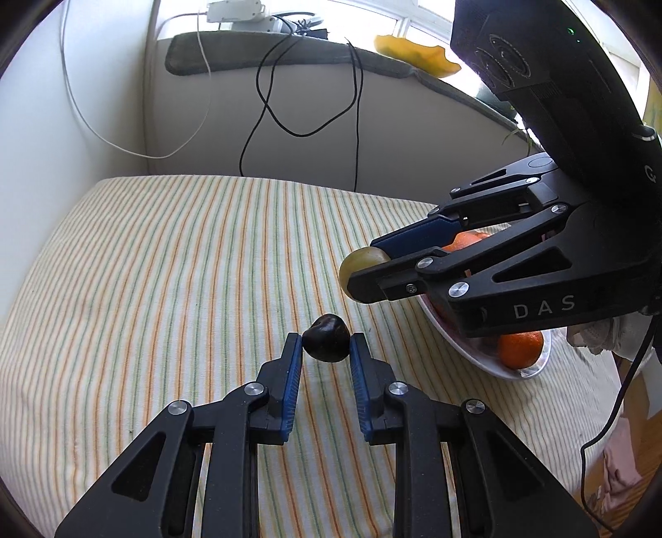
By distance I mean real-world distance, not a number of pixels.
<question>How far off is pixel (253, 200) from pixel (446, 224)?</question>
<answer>About 7 inches</answer>
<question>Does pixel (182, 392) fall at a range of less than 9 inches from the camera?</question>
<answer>Yep</answer>
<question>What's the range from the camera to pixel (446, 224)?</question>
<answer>About 5 inches</answer>
